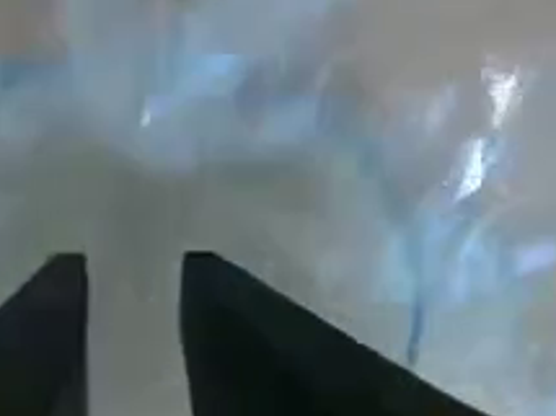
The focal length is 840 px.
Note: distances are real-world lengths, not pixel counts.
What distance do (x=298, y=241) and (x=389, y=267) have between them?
0.021 meters

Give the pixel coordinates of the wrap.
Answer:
[133, 332]

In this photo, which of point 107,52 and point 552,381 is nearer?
point 107,52

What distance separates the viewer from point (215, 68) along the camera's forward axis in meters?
0.184

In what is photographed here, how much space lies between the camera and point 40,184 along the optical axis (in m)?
0.187

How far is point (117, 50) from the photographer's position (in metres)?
0.181

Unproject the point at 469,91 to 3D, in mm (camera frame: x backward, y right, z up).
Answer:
(-195, 39, 25)

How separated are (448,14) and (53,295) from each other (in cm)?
12.9

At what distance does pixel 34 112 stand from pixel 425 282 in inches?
3.78

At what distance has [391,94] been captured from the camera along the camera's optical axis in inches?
7.57

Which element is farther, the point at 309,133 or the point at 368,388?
the point at 309,133

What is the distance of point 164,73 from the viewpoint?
0.183m

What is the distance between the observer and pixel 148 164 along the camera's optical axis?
188 mm

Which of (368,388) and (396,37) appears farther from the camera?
(396,37)

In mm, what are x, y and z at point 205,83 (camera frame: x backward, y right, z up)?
(-185, -16, 27)

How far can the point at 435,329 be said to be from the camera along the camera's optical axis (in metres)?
0.207

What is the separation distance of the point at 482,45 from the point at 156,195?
77 mm

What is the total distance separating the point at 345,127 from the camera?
0.631 feet
